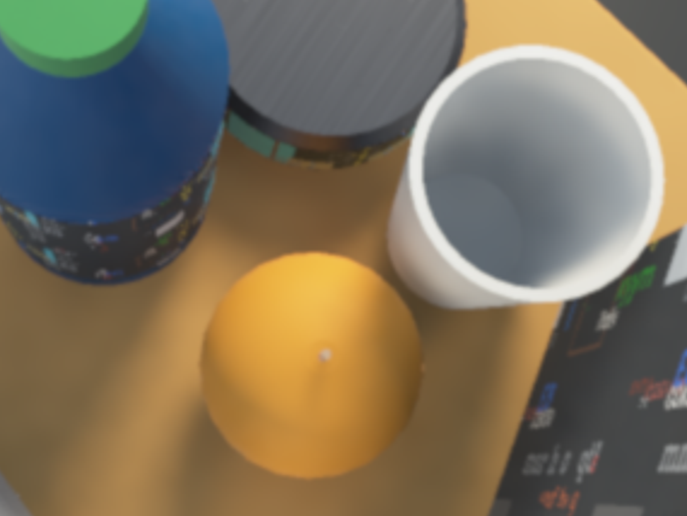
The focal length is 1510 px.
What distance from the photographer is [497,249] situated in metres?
0.48

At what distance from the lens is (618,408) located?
0.37 metres

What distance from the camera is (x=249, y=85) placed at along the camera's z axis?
448 mm

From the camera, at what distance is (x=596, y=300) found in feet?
1.44

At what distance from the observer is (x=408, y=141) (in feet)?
1.60

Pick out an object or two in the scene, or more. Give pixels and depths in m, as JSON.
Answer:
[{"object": "cup", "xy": [524, 182], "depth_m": 0.467}, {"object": "bottle", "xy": [85, 92], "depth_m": 0.306}]
